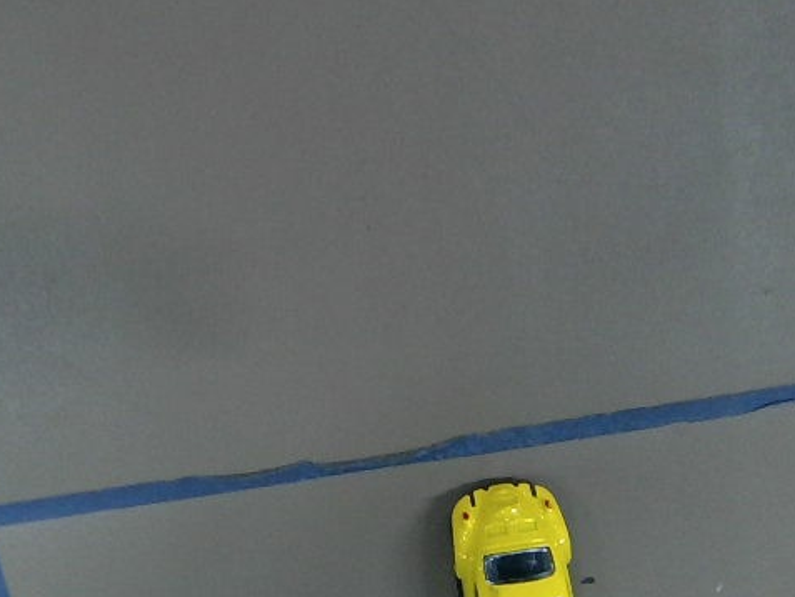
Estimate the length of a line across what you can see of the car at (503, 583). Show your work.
True size ≈ 4.5 cm
Endpoints: (457, 588), (569, 576)
Apparent size = √((569 − 457)² + (588 − 576)²) = 113 px
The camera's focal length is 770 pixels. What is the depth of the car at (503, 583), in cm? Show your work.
Distance from the camera = focal length × true size / apparent size = 770 × 4.5 / 113 = 30.7 cm
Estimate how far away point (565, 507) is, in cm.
32.4
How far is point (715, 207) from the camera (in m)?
0.295
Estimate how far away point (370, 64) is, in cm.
28.1
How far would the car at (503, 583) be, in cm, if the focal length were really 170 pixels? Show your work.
Distance from the camera = focal length × true size / apparent size = 170 × 4.5 / 113 = 6.8 cm
